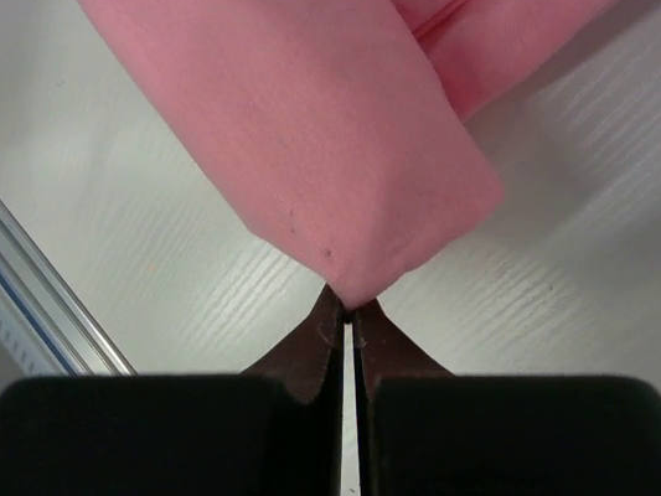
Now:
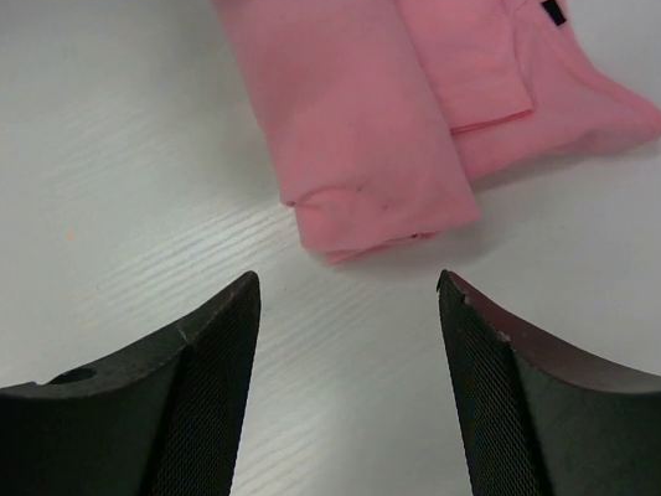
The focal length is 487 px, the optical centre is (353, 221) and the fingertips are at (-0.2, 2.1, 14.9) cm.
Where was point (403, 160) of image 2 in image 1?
[329, 160]
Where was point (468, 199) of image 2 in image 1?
[481, 171]
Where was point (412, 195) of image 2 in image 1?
[359, 219]
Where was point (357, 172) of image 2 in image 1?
[279, 202]
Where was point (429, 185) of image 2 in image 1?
[380, 190]
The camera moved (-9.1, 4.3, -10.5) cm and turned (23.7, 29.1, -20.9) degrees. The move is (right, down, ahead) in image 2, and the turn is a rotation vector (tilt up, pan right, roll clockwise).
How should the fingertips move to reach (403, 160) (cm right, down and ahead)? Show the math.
In image 1: (329, 160)
Lens distortion: small
Corrected for the turn = (329, 160) rotated by (-23.7, -29.1, 20.9) degrees = (35, 314)
Disparity in x = 35 - 403 = -368 px
Pixels from centre = 35 - 353 = -318 px
Depth = (focal length * move right - pixels from centre * move ahead) / disparity = (487 * (-9.1) - (-318) * (-10.5)) / (-368) = (-4431.7 - 3339) / (-368) = -7770.7 / (-368) = 21.1 cm
Right of the camera = (x - centre x) * depth / focal length = (403 - 353) * 21.1 / 487 = 2.2 cm
Down from the camera = (y - centre y) * depth / focal length = (160 - 221) * 21.1 / 487 = -2.6 cm
Offset = (right, down, depth) - fingertips = (2.2, -2.6, 21.1) - (-0.2, 2.1, 14.9) = (2.4, -4.7, 6.2) cm
Is that point where the fingertips would close? no
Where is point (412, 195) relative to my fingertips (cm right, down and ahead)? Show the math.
In image 1: (359, 219)
Lens distortion: small
Corrected for the turn = (359, 219) rotated by (-23.7, -29.1, 20.9) degrees = (36, 397)
Disparity in x = 36 - 412 = -376 px
Pixels from centre = 36 - 353 = -317 px
Depth = (focal length * move right - pixels from centre * move ahead) / disparity = (487 * (-9.1) - (-317) * (-10.5)) / (-376) = (-4431.7 - 3328.5) / (-376) = -7760.2 / (-376) = 20.6 cm
Right of the camera = (x - centre x) * depth / focal length = (412 - 353) * 20.6 / 487 = 2.5 cm
Down from the camera = (y - centre y) * depth / focal length = (195 - 221) * 20.6 / 487 = -1.1 cm
Offset = (right, down, depth) - fingertips = (2.5, -1.1, 20.6) - (-0.2, 2.1, 14.9) = (2.7, -3.2, 5.7) cm
Is that point where the fingertips would close? no
